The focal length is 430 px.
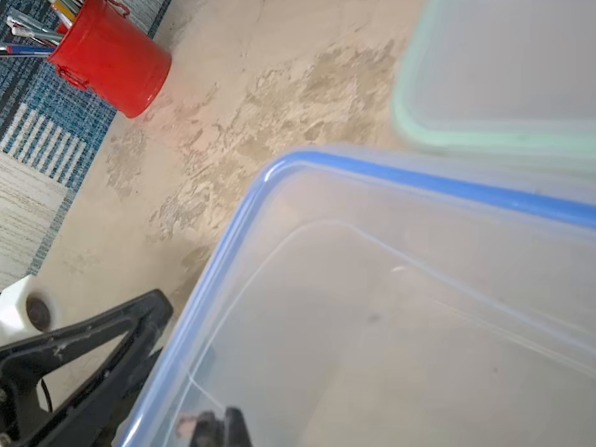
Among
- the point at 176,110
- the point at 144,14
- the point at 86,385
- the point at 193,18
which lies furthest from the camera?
the point at 144,14

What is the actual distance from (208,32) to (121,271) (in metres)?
0.281

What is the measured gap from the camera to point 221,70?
1.402 ft

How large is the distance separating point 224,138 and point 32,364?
0.817 ft

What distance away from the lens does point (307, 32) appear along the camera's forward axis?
360 mm

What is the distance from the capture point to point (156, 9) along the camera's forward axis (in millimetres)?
646

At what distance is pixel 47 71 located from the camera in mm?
567

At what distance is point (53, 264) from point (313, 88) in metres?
0.369

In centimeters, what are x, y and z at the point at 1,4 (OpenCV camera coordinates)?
(-41.0, -28.4, 51.7)

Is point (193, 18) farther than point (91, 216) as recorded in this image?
Yes

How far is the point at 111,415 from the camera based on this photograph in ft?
0.548

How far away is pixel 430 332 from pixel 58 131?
60.0cm

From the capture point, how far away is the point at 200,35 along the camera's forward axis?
0.499 meters

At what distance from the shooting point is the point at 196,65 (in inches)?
18.47

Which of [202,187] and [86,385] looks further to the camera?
[202,187]

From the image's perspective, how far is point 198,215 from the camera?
0.345 m

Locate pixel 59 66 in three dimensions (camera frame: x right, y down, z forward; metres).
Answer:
(-0.274, -0.169, 0.445)
